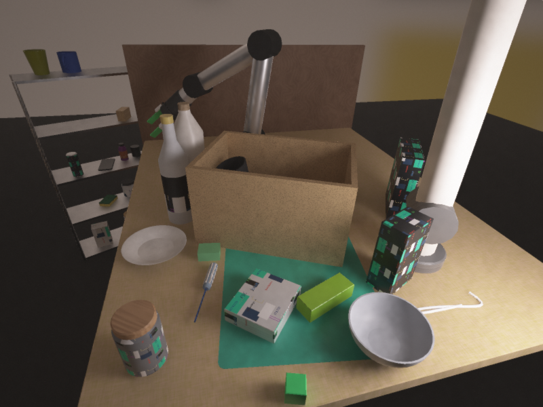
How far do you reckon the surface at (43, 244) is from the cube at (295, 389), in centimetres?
221.3 cm
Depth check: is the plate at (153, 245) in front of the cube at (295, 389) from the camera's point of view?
nope
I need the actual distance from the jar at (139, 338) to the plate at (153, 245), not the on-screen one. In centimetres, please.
35.7 cm
